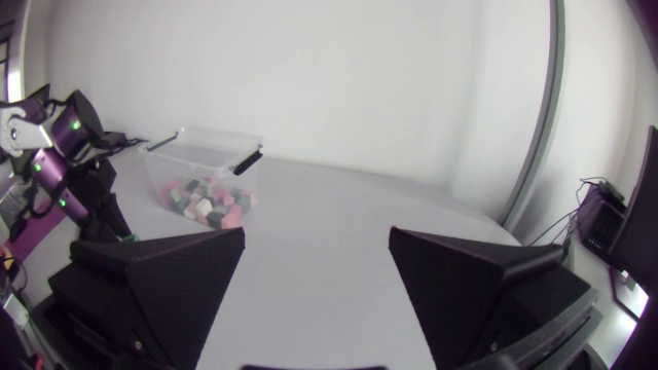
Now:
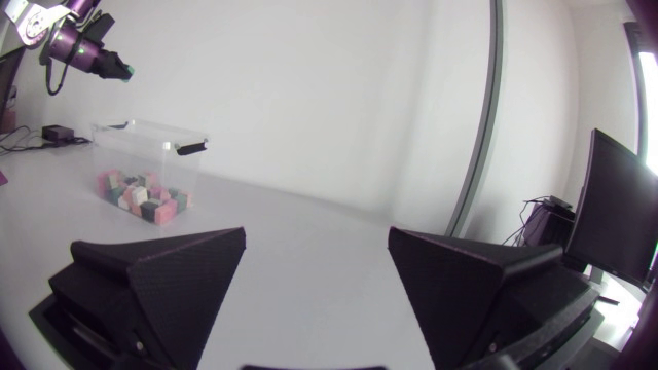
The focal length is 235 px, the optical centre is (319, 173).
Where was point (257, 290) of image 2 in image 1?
[318, 294]
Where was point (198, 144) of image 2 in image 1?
[253, 154]
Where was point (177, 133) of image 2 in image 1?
[231, 137]
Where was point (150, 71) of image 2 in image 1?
[191, 66]
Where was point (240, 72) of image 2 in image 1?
[285, 54]
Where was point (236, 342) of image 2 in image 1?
[299, 345]
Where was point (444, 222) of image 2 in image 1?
[506, 193]
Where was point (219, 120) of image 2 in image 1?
[272, 105]
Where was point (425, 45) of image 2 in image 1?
[481, 8]
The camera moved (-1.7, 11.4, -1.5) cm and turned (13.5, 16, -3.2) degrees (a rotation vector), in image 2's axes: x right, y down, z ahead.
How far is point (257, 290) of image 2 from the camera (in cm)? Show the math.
In image 1: (318, 294)
Lens distortion: too large to triangulate
Estimated depth ≈ 31.4 cm
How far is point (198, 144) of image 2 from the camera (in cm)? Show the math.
In image 1: (253, 154)
Lens distortion: too large to triangulate
Estimated depth ≈ 42.9 cm
